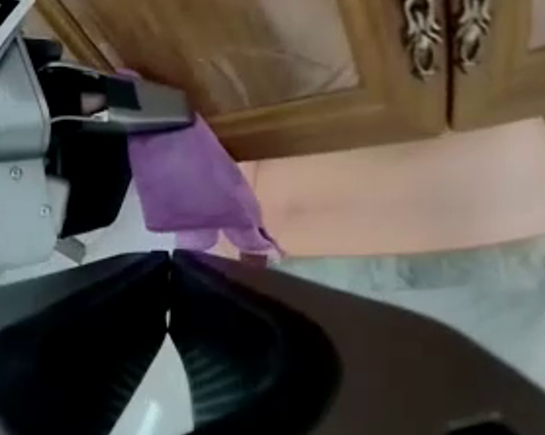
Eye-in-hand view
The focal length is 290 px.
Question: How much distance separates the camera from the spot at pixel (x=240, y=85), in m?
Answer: The camera is 0.192 m from the spot at pixel (x=240, y=85).

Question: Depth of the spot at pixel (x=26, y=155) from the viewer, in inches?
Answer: Looks like 4.2 in.

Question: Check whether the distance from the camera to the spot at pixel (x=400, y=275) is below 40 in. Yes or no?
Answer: Yes.

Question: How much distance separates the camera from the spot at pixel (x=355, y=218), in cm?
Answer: Roughly 49.7 cm from the viewpoint.

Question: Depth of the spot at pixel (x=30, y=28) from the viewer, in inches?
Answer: It's 5.7 in away.

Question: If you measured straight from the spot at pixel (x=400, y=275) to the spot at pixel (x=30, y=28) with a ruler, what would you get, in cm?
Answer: Close to 63.3 cm.

